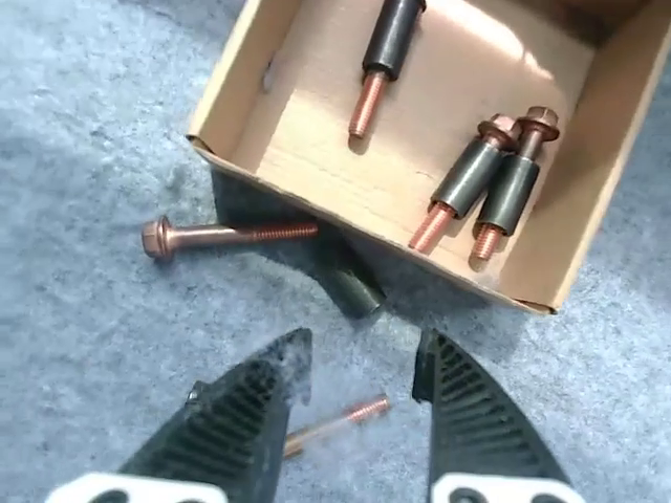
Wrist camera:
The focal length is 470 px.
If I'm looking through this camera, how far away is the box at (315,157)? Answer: ~218 mm.
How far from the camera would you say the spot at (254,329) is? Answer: ~215 mm.
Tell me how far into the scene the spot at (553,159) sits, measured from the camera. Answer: ~232 mm.
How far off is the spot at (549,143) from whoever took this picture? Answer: ~233 mm.
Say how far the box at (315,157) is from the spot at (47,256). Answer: ~124 mm.
